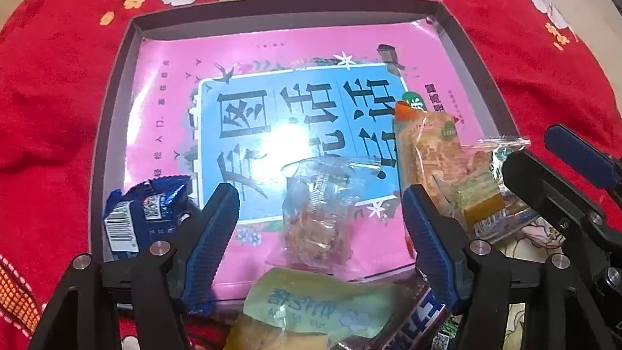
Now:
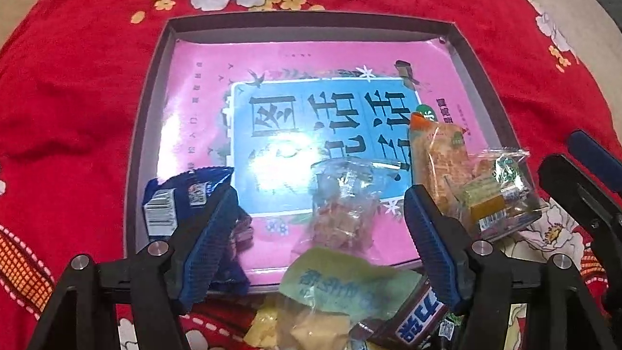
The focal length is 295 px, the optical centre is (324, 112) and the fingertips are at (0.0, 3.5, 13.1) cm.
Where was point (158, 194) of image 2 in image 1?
[117, 207]
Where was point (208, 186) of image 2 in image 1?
[162, 199]
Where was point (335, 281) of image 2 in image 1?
[308, 299]
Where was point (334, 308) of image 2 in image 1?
[309, 328]
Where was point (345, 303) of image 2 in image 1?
[322, 321]
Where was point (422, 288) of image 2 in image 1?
[409, 303]
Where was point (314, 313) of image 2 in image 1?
[285, 334]
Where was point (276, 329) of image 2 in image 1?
out of view
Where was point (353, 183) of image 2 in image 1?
[325, 188]
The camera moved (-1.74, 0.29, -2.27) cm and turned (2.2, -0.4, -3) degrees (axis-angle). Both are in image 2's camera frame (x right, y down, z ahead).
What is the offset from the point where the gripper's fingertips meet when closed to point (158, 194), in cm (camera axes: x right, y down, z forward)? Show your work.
Same point in image 1: (117, 207)
Lens distortion: too large to triangulate
Estimated depth ~ 14.4 cm
Right of the camera ~ -9.4 cm
Down from the camera ~ 4.7 cm
Offset = (right, down, depth) - fingertips = (-9.4, 4.7, 14.4) - (0.0, 3.5, 13.1) = (-9.4, 1.2, 1.3) cm
Would closing now pinch that exact spot? no
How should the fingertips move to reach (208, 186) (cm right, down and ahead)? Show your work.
Same point in image 1: (162, 199)
Lens distortion: too large to triangulate
Estimated depth ~ 14.1 cm
Right of the camera ~ -6.0 cm
Down from the camera ~ 3.8 cm
Offset = (right, down, depth) - fingertips = (-6.0, 3.8, 14.1) - (0.0, 3.5, 13.1) = (-6.0, 0.3, 1.0) cm
Would closing now pinch that exact spot? no
